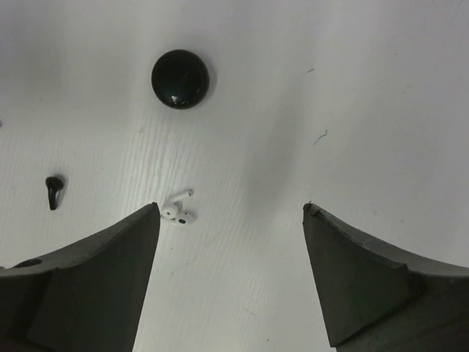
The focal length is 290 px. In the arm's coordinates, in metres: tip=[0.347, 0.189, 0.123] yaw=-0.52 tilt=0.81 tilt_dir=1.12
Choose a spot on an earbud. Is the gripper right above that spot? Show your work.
Earbud: at (170, 209)
Where the gripper would land: (239, 185)
Error right in the picture ≈ -0.064 m
Error up in the picture ≈ -0.023 m
Picture right, in the arm's axes = (cos(yaw), sin(yaw)) = (cos(-0.52), sin(-0.52)) = (0.868, -0.497)
Picture up, in the arm's axes = (-sin(yaw), cos(yaw)) = (0.497, 0.868)
Move = error right × picture right + error up × picture up = -0.064 × (0.868, -0.497) + (-0.023) × (0.497, 0.868) = (-0.067, 0.012) m
Goal = tip + move = (0.347, 0.189) + (-0.067, 0.012) = (0.280, 0.201) m
Length of the move = √((-0.067)² + 0.012²) = 0.068 m
Lined up (within 0.02 m)? 0.068 ≥ 0.02, so no
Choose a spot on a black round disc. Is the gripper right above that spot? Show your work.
Black round disc: at (179, 75)
Where the gripper would land: (239, 185)
Error right in the picture ≈ -0.049 m
Error up in the picture ≈ 0.093 m
Picture right, in the arm's axes = (cos(yaw), sin(yaw)) = (cos(-0.52), sin(-0.52)) = (0.868, -0.497)
Picture up, in the arm's axes = (-sin(yaw), cos(yaw)) = (0.497, 0.868)
Move = error right × picture right + error up × picture up = -0.049 × (0.868, -0.497) + 0.093 × (0.497, 0.868) = (0.004, 0.105) m
Goal = tip + move = (0.347, 0.189) + (0.004, 0.105) = (0.351, 0.294) m
Length of the move = √(0.004² + 0.105²) = 0.105 m
Lined up (within 0.02 m)? 0.105 ≥ 0.02, so no
